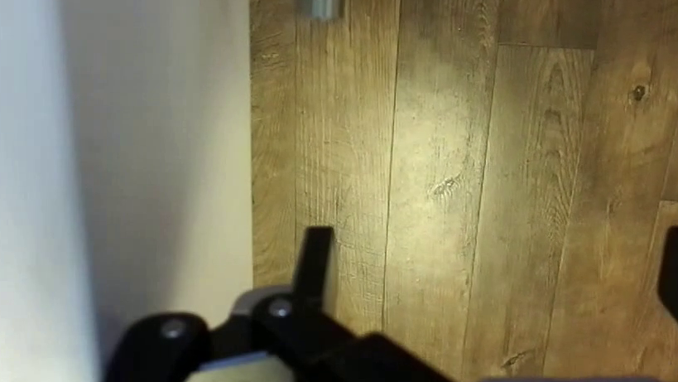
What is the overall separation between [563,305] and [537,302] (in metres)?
0.047

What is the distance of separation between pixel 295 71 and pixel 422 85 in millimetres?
192

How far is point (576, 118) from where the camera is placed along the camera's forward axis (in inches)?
36.59

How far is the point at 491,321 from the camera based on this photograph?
1.050 meters

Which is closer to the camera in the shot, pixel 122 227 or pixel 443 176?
pixel 122 227

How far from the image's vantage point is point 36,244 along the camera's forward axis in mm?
92

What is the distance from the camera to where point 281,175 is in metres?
0.972

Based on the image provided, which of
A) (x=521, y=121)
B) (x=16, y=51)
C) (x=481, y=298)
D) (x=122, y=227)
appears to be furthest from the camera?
(x=481, y=298)

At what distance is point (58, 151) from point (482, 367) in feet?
3.565

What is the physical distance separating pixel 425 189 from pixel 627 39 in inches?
15.02

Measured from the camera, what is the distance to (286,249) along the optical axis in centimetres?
101.4

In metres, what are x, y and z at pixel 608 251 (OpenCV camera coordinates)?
(0.460, 0.103, 1.001)

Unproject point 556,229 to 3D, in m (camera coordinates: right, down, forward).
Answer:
(0.365, 0.065, 0.992)

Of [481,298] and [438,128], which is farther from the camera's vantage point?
[481,298]

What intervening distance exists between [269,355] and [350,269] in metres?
0.918

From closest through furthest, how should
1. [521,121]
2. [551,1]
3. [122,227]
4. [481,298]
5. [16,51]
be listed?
[16,51]
[122,227]
[551,1]
[521,121]
[481,298]

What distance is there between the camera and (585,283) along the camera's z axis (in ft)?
3.352

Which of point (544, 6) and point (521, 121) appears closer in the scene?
point (544, 6)

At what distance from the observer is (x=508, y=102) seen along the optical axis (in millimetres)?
924

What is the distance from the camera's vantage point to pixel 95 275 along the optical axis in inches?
3.86

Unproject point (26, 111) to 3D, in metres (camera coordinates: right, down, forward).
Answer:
(-0.041, -0.011, 0.085)

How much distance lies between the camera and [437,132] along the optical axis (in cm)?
94.3

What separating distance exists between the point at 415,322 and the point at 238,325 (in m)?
0.969
